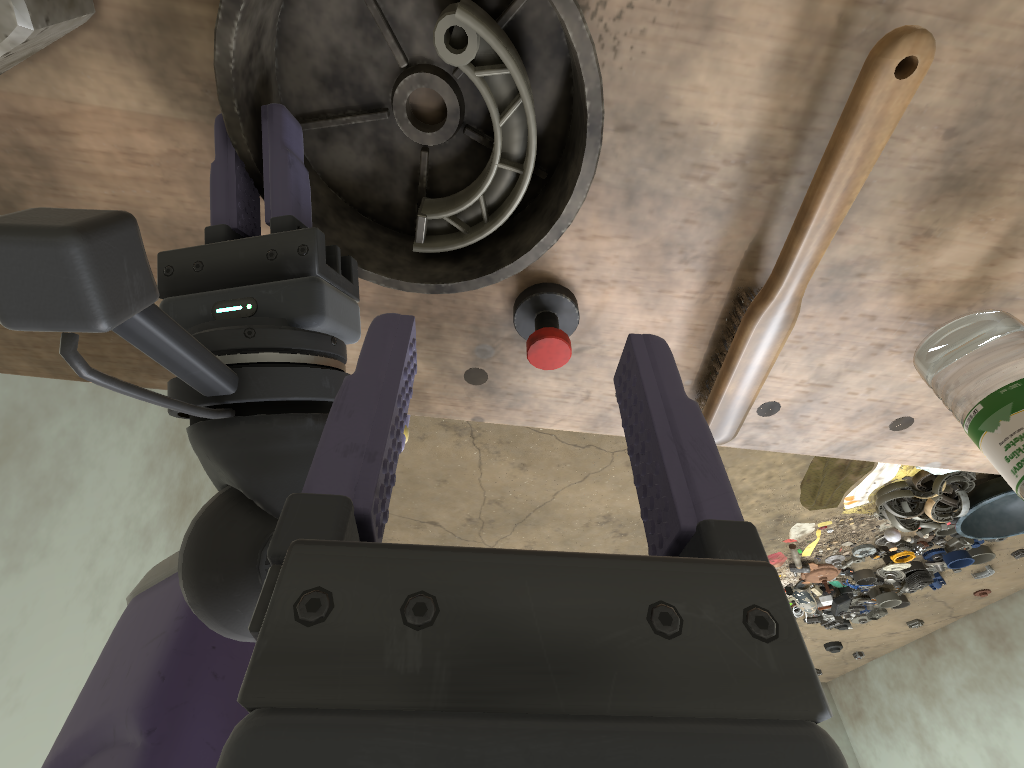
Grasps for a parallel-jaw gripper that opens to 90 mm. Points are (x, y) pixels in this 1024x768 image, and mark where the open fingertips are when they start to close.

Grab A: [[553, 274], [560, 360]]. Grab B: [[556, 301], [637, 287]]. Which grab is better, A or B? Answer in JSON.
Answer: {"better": "A", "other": "finger_hits_object"}

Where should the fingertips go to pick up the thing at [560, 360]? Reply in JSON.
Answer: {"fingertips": [[509, 324], [583, 318]]}

